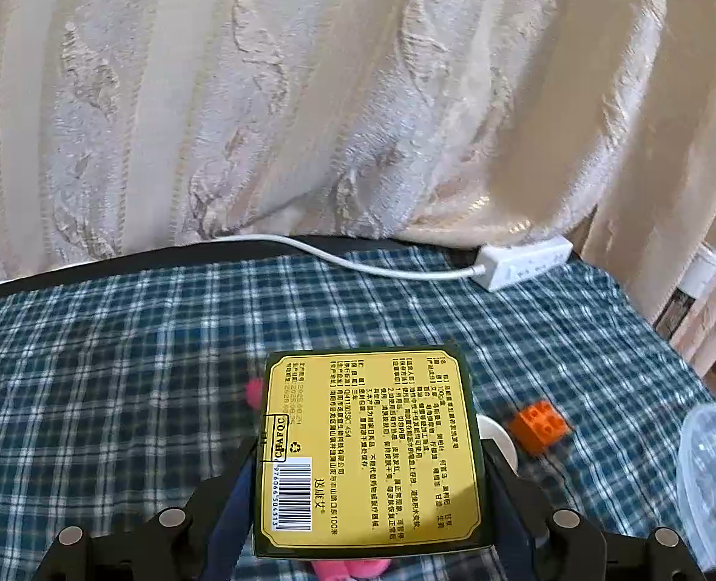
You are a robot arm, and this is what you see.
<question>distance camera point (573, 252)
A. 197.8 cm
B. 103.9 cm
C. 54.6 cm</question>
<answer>C. 54.6 cm</answer>
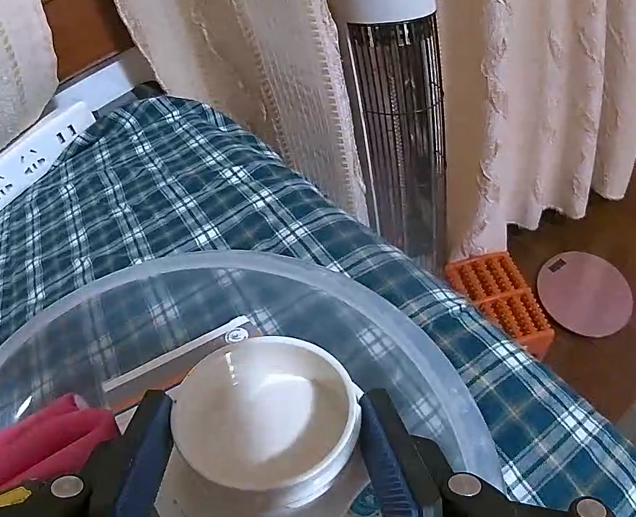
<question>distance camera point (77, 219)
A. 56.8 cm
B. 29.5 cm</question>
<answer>B. 29.5 cm</answer>
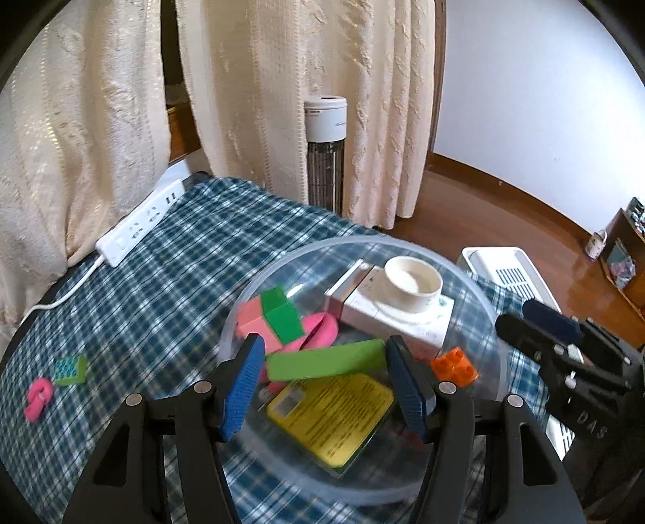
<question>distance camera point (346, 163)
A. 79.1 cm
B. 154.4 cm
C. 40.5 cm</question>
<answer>A. 79.1 cm</answer>
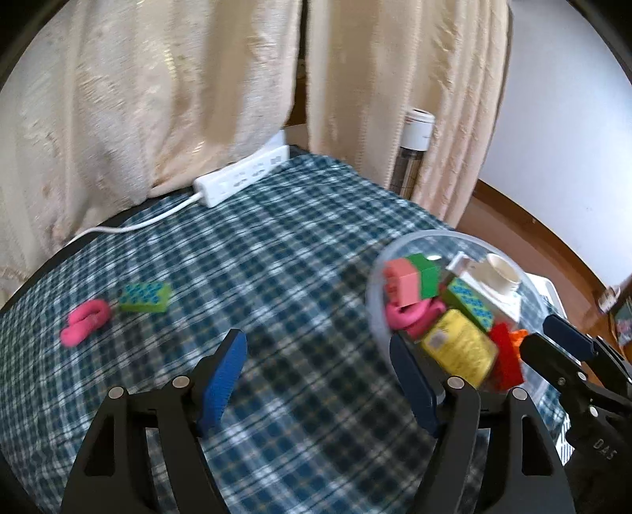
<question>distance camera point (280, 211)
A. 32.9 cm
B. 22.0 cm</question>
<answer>A. 32.9 cm</answer>
